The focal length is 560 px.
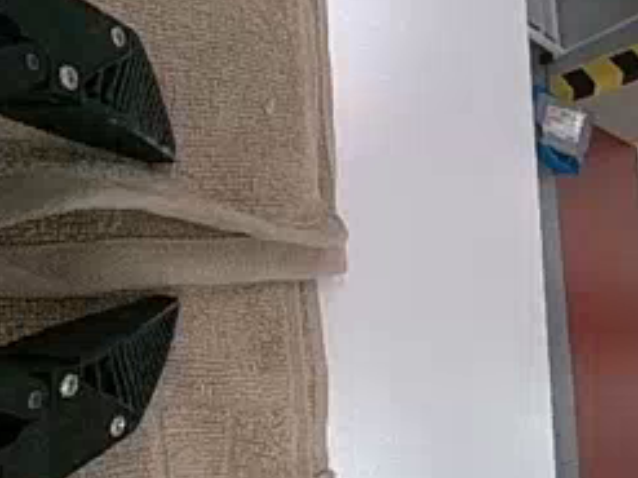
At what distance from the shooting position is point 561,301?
1.981 meters

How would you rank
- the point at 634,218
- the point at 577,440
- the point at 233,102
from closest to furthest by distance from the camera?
1. the point at 233,102
2. the point at 577,440
3. the point at 634,218

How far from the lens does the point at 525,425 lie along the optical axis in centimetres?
33.4

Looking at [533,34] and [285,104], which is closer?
[285,104]

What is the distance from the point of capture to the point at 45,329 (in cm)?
16.9

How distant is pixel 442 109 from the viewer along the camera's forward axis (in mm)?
332

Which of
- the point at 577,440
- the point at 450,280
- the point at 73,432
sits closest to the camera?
the point at 73,432

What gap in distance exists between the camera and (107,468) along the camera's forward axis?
18.4cm

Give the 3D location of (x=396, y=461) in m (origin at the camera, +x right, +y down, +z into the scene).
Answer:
(0.038, 0.107, 0.268)

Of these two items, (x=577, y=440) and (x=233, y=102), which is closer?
(x=233, y=102)

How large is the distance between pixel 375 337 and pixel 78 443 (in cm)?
15.1

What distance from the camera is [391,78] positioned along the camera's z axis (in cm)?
30.8

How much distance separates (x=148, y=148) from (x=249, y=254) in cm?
5.8

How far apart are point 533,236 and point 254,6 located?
0.775 feet

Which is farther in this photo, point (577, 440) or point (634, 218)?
point (634, 218)

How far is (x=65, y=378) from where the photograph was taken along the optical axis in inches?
5.74

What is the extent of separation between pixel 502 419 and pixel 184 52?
0.852 ft

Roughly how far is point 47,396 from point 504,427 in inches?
10.29

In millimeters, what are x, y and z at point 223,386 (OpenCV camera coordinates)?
(-36, 56, 219)

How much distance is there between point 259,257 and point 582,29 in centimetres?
216.7

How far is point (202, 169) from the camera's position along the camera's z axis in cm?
22.5

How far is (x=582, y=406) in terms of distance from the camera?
196.2 cm

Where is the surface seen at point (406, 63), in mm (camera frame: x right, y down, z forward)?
(51, -102, 318)
